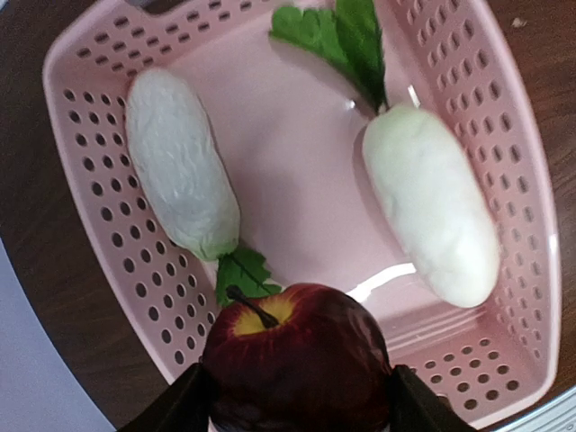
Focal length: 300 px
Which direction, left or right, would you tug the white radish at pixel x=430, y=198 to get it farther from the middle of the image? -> right
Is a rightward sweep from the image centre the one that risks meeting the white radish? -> yes
